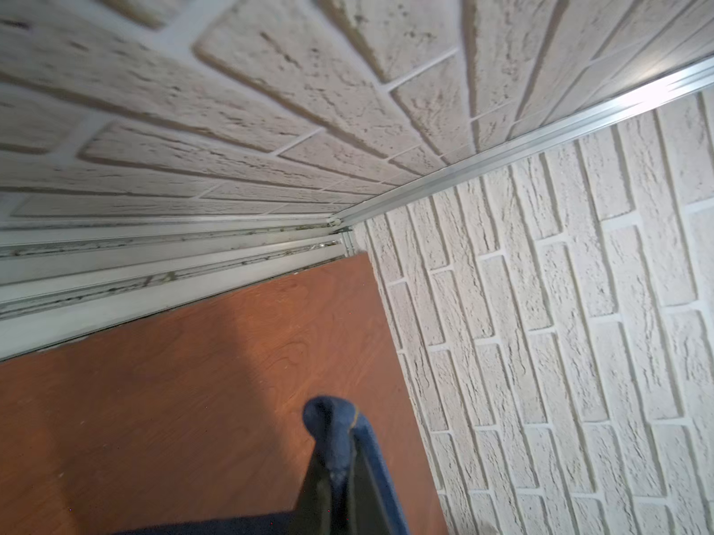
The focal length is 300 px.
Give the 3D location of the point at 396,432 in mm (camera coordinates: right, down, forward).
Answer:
(73, 292, 563)

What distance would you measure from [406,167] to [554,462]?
0.60 m

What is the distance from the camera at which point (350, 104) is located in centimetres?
19.4

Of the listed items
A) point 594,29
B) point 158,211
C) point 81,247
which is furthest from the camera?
point 158,211

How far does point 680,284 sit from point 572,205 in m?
0.19

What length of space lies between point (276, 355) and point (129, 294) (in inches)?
6.08

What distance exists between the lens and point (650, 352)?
1.712 feet

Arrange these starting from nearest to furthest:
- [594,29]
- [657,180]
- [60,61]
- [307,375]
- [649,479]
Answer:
[60,61] < [594,29] < [307,375] < [657,180] < [649,479]

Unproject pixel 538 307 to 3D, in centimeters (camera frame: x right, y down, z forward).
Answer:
(33.1, 7.0, 57.0)

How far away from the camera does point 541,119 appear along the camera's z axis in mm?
447

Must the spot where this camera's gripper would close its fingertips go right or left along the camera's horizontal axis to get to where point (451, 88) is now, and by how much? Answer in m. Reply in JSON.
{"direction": "right", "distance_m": 0.073}

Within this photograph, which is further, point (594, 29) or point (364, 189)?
point (364, 189)

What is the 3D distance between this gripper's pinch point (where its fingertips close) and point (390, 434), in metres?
0.50

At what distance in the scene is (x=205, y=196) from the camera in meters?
0.27

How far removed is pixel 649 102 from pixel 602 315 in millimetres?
305

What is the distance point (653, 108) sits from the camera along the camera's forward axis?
0.48 m

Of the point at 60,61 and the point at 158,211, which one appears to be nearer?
the point at 60,61

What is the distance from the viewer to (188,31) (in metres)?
0.10

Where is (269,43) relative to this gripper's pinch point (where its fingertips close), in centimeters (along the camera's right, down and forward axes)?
(-2.8, -13.8, 2.9)

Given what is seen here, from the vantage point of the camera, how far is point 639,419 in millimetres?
540

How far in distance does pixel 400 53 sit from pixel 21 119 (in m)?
0.17

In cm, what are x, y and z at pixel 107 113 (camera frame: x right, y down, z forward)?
(-10.8, -6.2, 12.5)

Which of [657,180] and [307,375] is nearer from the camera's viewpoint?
[307,375]

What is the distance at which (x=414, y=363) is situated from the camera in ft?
2.19

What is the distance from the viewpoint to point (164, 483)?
197 mm

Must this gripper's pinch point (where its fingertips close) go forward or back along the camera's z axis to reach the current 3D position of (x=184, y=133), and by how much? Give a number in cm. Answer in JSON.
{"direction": "forward", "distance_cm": 6.9}

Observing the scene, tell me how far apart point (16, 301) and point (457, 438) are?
72.7 cm
